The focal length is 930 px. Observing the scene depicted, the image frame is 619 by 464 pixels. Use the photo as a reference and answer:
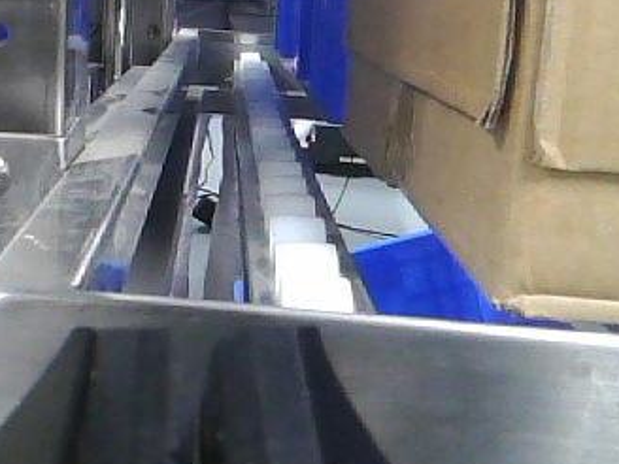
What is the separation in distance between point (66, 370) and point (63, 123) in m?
0.221

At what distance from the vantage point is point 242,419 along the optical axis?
8.8 cm

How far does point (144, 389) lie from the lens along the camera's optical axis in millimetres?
90

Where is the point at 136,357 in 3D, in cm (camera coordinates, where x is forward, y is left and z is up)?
(9.4, 1.7, -1.3)

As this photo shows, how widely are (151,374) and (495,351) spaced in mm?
95

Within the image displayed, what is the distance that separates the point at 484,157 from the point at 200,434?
8.01 inches

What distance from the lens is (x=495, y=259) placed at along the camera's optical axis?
268 mm

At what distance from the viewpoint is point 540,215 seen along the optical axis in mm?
257

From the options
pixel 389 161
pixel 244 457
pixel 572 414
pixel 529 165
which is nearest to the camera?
pixel 244 457

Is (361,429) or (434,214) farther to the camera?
(434,214)

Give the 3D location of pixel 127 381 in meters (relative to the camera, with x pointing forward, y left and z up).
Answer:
(0.091, 0.018, -0.014)

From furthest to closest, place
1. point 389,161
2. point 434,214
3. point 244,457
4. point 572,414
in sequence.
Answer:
point 389,161 > point 434,214 > point 572,414 > point 244,457

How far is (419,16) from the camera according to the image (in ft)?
1.131

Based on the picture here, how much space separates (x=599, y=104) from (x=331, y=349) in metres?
0.124

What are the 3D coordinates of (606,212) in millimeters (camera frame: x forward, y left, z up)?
(256, -76, 6)

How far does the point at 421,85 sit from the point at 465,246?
0.075 meters

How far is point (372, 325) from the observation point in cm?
15.8

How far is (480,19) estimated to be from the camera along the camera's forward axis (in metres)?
0.275

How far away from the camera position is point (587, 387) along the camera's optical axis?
18.8 centimetres

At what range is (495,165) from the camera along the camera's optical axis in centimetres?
27.2

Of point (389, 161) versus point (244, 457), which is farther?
point (389, 161)

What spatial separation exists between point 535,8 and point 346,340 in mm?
128

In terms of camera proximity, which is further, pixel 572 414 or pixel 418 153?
pixel 418 153
